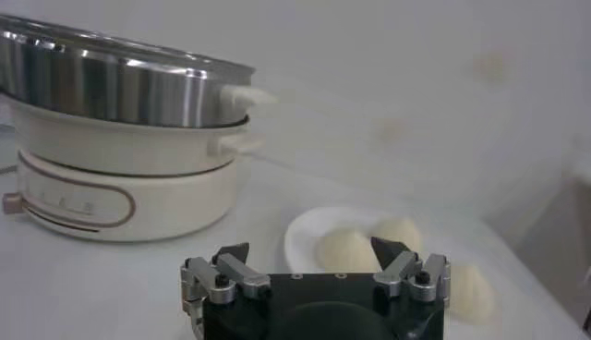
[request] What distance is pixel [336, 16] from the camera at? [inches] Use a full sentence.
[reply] Pixel [336, 16] appears at a camera distance of 26.1 in.
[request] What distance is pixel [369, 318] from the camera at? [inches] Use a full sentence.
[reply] Pixel [369, 318] appears at a camera distance of 5.1 in.
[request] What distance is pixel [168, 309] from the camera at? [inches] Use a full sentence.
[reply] Pixel [168, 309] appears at a camera distance of 11.5 in.
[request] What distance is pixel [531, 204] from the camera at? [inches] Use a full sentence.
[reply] Pixel [531, 204] appears at a camera distance of 26.1 in.
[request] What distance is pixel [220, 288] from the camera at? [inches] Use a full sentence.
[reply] Pixel [220, 288] appears at a camera distance of 5.7 in.
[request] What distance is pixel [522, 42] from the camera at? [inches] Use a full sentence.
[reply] Pixel [522, 42] appears at a camera distance of 23.5 in.
